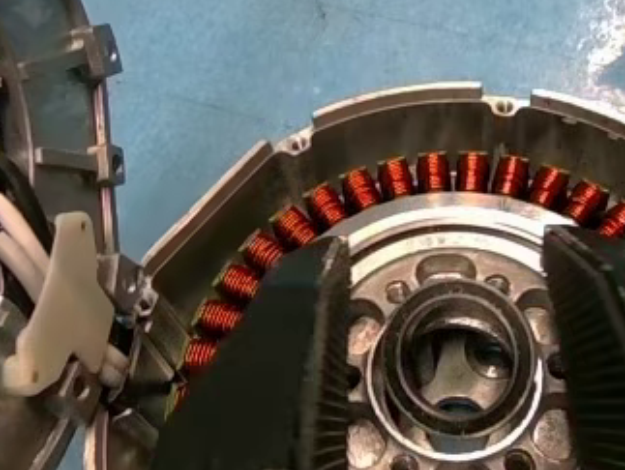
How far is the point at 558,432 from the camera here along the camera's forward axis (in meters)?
0.096

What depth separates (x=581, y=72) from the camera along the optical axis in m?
0.167

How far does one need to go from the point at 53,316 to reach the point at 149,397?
22mm

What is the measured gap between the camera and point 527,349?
10.2cm

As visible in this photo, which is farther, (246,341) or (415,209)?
(415,209)

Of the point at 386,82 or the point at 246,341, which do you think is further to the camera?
the point at 386,82

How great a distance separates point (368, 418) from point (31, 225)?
0.163 ft

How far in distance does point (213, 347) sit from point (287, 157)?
35 mm

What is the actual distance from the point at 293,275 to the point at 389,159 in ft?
0.155

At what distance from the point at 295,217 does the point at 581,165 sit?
0.047m

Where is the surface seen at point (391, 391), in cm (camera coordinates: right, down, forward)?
(1.1, 2.1, 10.3)

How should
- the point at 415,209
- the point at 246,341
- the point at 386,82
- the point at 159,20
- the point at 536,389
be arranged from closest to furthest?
the point at 246,341 → the point at 536,389 → the point at 415,209 → the point at 386,82 → the point at 159,20

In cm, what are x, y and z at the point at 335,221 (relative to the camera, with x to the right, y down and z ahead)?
(0.4, -0.2, 12.3)

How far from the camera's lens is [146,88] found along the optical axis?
18.4 cm

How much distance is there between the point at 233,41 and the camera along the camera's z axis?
7.42 inches

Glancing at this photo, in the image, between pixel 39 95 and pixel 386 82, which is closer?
pixel 39 95

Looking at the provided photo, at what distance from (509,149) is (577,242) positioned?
0.037 metres

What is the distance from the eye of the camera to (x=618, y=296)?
0.253 ft

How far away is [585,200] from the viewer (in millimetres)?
115

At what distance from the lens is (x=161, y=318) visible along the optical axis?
119mm

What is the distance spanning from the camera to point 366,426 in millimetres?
101

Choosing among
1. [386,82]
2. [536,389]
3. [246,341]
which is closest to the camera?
[246,341]

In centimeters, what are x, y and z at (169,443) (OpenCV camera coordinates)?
(-1.2, 1.7, 6.7)
